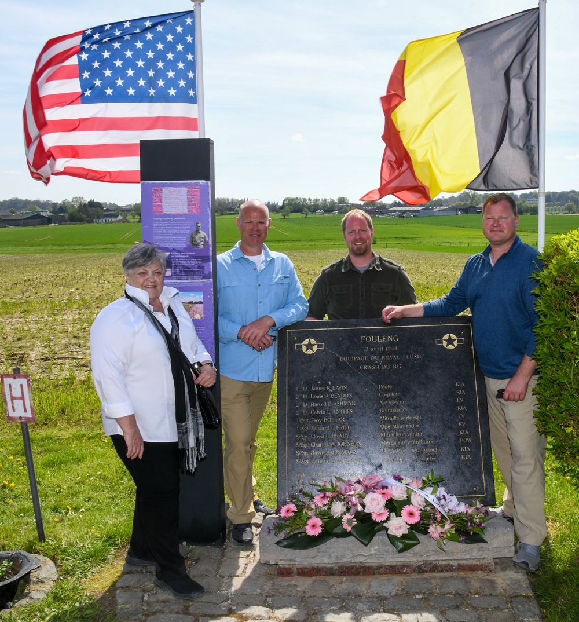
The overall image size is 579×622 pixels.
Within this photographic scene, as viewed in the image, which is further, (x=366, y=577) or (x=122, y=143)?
(x=122, y=143)

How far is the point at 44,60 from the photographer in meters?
5.94

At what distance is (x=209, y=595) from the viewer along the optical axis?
14.5ft

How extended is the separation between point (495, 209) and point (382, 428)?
2071 millimetres

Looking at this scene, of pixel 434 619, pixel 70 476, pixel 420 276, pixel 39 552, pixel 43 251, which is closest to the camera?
pixel 434 619

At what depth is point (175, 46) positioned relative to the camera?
18.5 ft

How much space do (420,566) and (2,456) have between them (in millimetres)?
5363

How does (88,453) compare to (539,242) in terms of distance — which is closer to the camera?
(539,242)

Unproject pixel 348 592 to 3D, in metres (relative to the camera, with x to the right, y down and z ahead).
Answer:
(0.45, 2.11, 4.41)

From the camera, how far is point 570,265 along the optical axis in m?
4.05

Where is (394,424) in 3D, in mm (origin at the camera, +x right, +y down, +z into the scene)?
(913, 994, 5137)

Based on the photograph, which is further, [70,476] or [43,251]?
[43,251]

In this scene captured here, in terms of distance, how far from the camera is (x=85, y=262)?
5191 centimetres

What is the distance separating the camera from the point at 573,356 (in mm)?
4047

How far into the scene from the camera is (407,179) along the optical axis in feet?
19.1

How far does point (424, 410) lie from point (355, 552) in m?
1.32

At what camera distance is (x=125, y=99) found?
5.82 meters

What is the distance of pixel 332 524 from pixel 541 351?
6.85ft

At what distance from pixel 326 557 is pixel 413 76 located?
176 inches

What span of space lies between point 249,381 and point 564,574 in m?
2.96

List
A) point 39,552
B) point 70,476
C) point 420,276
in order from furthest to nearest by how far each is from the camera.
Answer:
point 420,276 → point 70,476 → point 39,552

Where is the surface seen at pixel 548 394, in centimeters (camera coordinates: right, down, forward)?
(190, 61, 430)

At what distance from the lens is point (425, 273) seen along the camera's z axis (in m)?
36.7
